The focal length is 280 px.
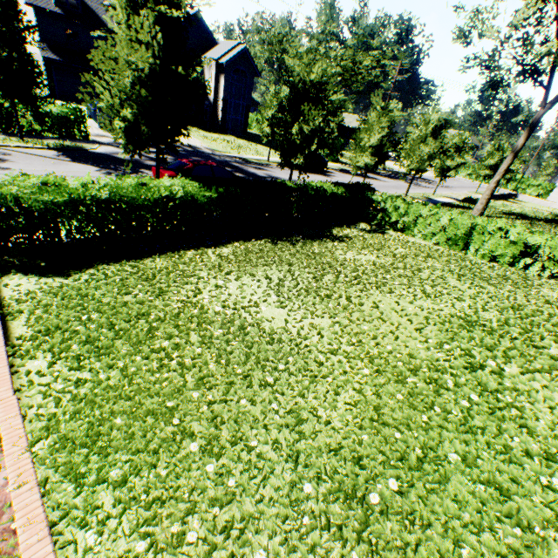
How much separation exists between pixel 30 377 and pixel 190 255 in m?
4.77

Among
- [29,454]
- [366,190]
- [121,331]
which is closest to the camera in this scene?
[29,454]

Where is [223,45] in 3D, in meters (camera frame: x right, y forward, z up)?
(-6.39, 32.22, 26.93)

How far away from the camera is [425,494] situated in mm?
2662

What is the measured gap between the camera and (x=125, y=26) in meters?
7.89

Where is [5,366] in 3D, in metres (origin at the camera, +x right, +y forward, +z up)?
(-3.71, 3.79, -1.19)

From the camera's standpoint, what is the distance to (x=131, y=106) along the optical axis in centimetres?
852

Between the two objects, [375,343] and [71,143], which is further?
[71,143]

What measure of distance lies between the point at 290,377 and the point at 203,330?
1763mm

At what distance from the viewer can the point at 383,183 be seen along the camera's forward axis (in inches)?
1225

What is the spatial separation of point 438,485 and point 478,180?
273 feet

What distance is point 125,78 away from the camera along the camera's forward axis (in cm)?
805

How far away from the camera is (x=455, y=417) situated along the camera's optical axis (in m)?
3.44

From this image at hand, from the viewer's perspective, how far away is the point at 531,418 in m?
3.44

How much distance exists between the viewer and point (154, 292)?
5.94 metres

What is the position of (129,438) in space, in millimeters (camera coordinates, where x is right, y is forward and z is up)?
(-1674, 3123, -1781)

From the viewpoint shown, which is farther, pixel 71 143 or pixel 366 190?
pixel 71 143

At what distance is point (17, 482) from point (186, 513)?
1.62 metres

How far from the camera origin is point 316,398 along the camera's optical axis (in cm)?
390

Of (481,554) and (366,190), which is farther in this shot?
(366,190)

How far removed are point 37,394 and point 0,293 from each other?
3.34 m

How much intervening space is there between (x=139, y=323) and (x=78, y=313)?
1.26 metres

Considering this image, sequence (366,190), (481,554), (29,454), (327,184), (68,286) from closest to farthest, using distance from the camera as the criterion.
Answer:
(481,554), (29,454), (68,286), (327,184), (366,190)
